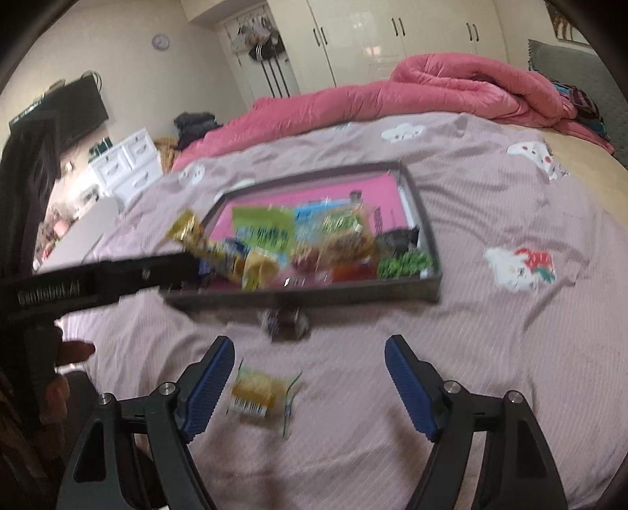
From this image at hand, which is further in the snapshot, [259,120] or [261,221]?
[259,120]

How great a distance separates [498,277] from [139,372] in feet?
1.268

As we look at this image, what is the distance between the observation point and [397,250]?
0.191m

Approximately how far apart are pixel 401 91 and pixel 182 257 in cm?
77.6

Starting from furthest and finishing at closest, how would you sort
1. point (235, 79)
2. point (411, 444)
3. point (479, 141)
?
point (235, 79)
point (479, 141)
point (411, 444)

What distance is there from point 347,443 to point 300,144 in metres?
0.560

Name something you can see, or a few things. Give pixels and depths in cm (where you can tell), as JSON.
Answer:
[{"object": "dark candy", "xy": [287, 320], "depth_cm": 19.5}, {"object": "yellow cake", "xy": [257, 394], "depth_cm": 14.7}, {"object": "television", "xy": [75, 114]}]

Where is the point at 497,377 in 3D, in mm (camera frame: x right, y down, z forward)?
(123, 68, 113)

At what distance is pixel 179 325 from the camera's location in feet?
0.788

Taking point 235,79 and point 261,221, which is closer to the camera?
point 261,221

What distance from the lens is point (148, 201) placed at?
530 millimetres

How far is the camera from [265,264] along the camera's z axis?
0.715 feet

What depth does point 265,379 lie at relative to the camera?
0.157 metres

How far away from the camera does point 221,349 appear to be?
98 millimetres

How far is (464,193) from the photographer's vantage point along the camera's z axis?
24.6cm

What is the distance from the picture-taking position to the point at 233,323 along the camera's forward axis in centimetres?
22.9

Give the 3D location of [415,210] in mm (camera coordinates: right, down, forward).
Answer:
(119, -72, 251)

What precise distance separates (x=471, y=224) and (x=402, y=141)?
0.254m
